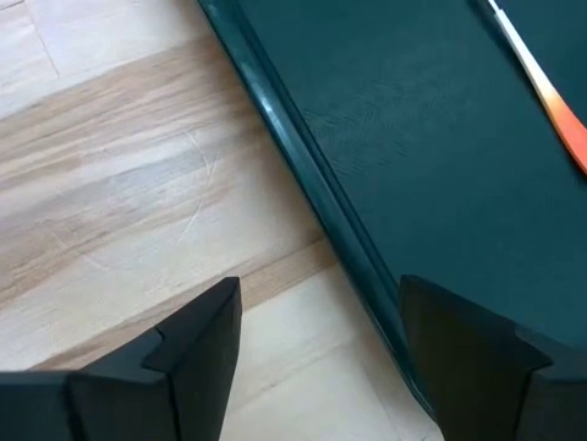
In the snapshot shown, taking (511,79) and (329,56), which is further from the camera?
(511,79)

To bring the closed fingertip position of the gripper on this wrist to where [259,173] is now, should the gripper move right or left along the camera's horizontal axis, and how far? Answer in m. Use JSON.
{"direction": "left", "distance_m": 0.020}

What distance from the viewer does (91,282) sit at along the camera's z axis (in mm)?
131

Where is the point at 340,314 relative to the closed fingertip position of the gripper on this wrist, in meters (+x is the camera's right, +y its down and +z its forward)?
(0.010, 0.015, 0.039)

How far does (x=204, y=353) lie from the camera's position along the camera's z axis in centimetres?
7.3

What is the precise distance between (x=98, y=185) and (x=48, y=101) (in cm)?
3.7

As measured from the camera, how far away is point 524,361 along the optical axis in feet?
0.200

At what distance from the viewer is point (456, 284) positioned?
163mm

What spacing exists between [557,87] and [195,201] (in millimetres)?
187

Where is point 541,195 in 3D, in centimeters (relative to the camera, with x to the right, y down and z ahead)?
(11.4, -1.1, 18.3)

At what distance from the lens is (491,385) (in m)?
0.067

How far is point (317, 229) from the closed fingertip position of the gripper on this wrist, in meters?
0.047

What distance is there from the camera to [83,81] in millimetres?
145

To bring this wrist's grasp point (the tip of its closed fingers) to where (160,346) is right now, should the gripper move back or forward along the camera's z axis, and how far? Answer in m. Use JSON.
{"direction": "back", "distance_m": 0.043}

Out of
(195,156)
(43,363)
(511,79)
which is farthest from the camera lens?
(511,79)

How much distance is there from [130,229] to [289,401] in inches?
3.21

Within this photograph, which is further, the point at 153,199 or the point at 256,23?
the point at 256,23

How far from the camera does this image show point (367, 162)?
16.6 cm

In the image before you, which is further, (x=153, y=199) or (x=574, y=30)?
(x=574, y=30)

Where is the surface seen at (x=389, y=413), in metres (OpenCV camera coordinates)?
(0.035, 0.070, 0.144)

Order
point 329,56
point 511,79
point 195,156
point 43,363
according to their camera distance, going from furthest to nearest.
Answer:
point 511,79 > point 329,56 > point 195,156 > point 43,363

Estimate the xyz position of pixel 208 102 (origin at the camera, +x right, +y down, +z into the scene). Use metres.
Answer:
(-0.033, -0.046, 0.155)

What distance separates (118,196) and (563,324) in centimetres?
18.8

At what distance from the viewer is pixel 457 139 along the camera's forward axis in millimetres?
180

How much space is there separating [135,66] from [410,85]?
0.118 m

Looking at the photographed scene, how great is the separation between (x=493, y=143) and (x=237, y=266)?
0.426 ft

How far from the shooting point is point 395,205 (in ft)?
0.540
